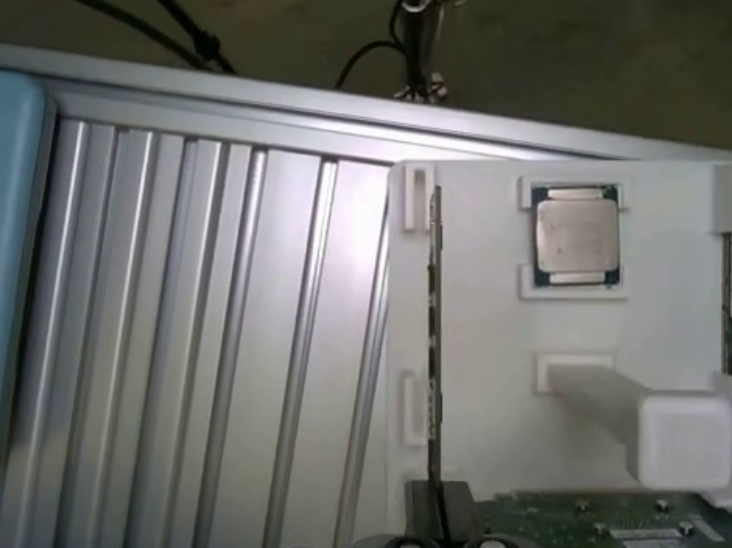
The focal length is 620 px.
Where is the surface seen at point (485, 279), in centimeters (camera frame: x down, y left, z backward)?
(0.3, -6.5, -33.1)

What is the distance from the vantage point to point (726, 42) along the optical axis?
1151mm

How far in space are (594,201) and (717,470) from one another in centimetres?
16.3

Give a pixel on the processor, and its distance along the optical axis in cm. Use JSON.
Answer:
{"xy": [577, 234], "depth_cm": 31.5}

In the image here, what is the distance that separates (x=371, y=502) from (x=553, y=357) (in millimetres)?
129

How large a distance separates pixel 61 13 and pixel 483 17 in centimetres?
83.1

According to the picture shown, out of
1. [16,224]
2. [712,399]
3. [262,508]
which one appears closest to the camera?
[712,399]

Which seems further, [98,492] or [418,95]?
[418,95]

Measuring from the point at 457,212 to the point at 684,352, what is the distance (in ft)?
0.475

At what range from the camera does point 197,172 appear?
1.144ft

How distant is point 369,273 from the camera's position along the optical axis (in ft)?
1.124

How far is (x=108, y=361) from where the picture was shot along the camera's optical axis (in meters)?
0.351

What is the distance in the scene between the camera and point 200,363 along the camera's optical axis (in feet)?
1.140

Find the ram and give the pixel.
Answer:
(433, 343)

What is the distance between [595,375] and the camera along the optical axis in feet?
0.944

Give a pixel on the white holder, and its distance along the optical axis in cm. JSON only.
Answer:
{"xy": [497, 358], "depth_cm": 33.0}

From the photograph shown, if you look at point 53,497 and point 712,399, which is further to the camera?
point 53,497

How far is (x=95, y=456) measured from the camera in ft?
1.146

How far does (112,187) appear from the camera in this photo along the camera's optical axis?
1.163 feet

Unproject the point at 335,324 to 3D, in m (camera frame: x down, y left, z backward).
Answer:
(0.028, 0.017, -0.344)
